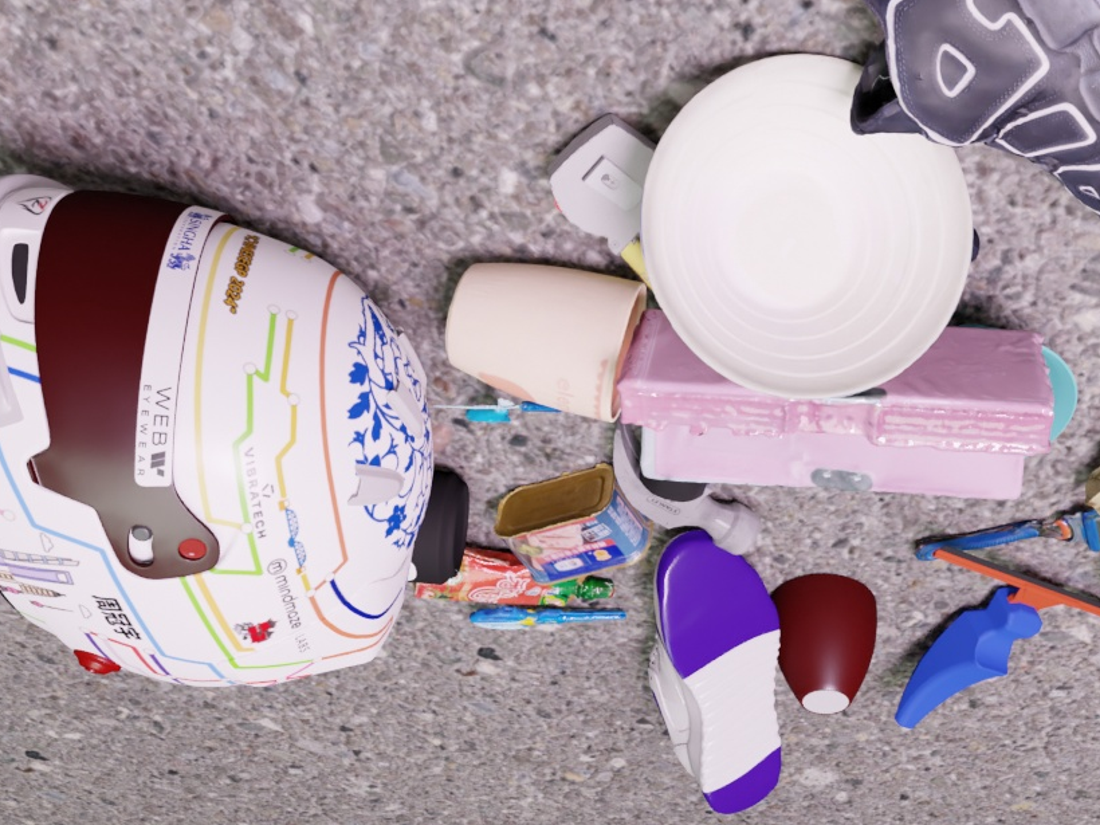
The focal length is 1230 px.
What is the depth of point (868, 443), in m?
0.652
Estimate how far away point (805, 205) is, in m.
0.623
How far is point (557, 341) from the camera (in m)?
0.699
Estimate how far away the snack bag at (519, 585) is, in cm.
95.6
